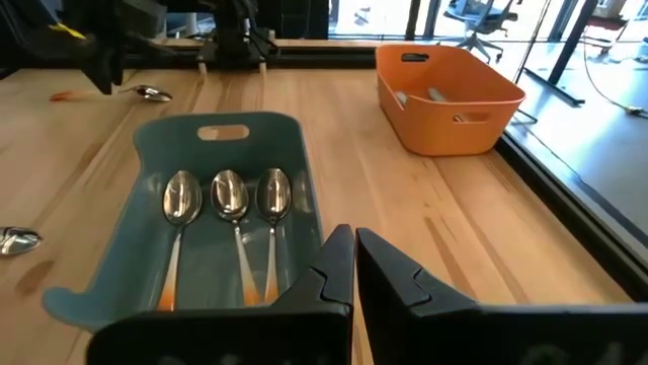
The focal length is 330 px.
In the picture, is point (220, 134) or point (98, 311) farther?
point (220, 134)

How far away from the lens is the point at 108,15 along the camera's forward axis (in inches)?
15.49

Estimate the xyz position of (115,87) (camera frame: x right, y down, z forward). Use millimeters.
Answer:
(-344, -153, 523)

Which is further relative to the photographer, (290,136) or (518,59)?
(518,59)

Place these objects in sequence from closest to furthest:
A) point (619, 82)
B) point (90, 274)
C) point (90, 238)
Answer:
1. point (90, 274)
2. point (90, 238)
3. point (619, 82)

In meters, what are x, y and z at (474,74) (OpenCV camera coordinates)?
(0.208, -0.156, 0.471)

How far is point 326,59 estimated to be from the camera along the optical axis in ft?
2.036

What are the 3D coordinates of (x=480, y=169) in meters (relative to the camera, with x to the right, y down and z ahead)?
(0.180, -0.016, 0.393)

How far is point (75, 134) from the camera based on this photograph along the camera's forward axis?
411 millimetres

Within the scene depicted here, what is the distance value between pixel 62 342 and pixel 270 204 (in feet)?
0.579

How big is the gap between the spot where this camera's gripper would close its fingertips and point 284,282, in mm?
167

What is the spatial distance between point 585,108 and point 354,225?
301.0 centimetres

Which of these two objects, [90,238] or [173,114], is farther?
[173,114]

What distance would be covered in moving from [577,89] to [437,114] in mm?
3194

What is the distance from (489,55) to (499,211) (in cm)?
340.0

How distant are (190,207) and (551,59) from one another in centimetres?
387.6

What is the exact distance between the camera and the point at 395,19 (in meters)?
3.088

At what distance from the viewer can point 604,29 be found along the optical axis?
3.315 meters

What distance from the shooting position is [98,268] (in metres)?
0.206

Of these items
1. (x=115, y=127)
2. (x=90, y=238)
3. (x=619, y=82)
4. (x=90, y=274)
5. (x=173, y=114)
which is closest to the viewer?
(x=90, y=274)

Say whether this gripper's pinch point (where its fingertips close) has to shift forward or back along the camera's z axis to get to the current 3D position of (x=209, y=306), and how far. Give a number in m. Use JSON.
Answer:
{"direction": "forward", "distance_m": 0.130}

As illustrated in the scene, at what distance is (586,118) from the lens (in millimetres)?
2399

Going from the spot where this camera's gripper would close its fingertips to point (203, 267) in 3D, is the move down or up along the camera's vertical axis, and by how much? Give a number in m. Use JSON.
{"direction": "down", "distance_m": 0.050}

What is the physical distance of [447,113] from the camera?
1.170 ft

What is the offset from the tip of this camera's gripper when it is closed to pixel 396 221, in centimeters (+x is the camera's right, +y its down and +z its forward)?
(5.4, 1.9, 21.1)

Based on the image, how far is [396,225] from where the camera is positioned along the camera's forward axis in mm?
316

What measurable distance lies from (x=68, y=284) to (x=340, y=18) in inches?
133.01
